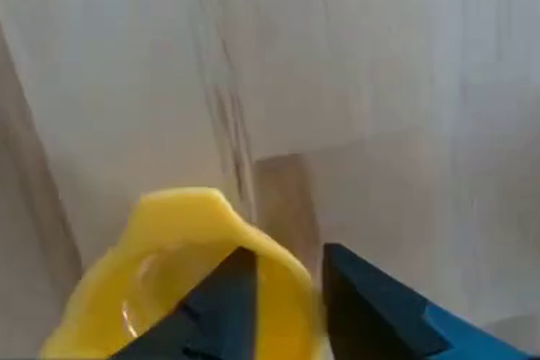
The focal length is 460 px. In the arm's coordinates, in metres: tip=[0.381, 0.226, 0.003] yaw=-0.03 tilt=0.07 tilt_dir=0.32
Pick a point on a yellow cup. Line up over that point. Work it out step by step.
Yellow cup: pixel (186, 230)
Going straight down, the gripper lands at: (294, 262)
Error right in the image ≈ -0.024 m
Error up in the image ≈ 0.012 m
Image right, in the arm's axes = (cos(yaw), sin(yaw)) = (cos(-0.03), sin(-0.03)) = (1.000, -0.030)
Image up, in the arm's axes = (-sin(yaw), cos(yaw)) = (0.030, 1.000)
Move = error right × image right + error up × image up = -0.024 × (1.000, -0.030) + 0.012 × (0.030, 1.000) = (-0.024, 0.013) m
Target = tip + move = (0.381, 0.226) + (-0.024, 0.013) = (0.357, 0.239) m
Length of the move = √((-0.024)² + 0.013²) = 0.027 m
Lined up to begin with (within 0.02 m)? 0.027 ≥ 0.02, so no
